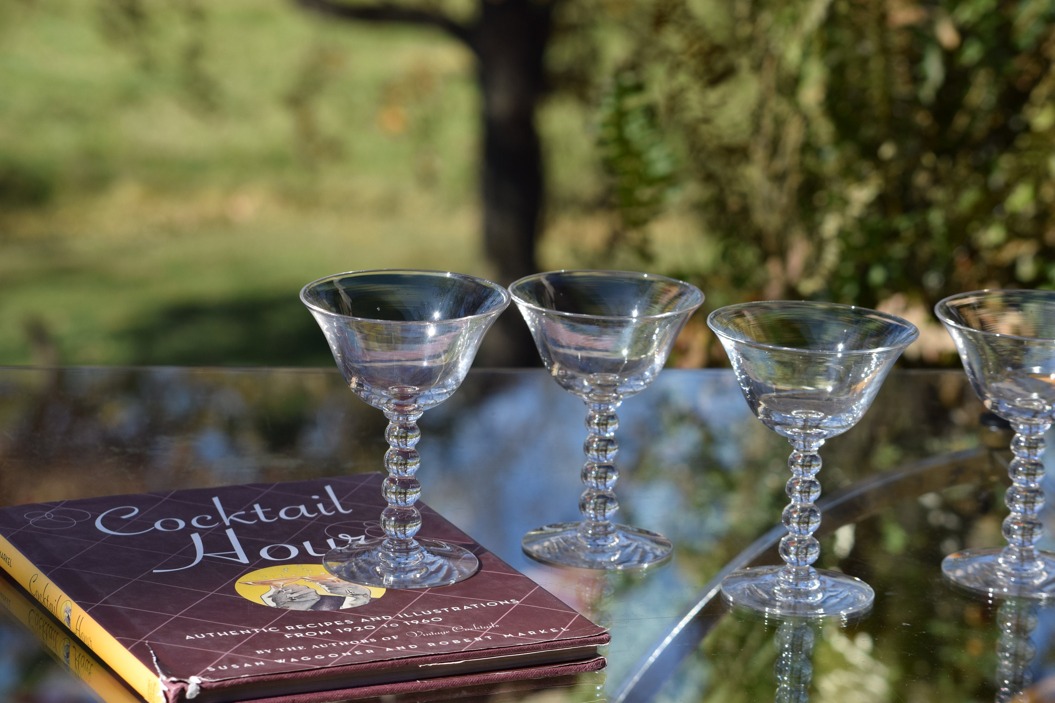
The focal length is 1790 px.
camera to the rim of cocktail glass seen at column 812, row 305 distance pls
79.6 cm
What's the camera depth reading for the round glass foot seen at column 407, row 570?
73.1 cm
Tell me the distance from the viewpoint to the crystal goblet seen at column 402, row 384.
73.7 cm
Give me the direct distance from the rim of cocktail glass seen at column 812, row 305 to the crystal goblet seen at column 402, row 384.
19.0 cm
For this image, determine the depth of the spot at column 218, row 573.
71.3 cm
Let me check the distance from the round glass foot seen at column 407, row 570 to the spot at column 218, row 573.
7.6 cm
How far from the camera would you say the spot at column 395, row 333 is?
71.8 cm
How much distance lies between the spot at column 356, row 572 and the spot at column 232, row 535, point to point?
6.4 cm
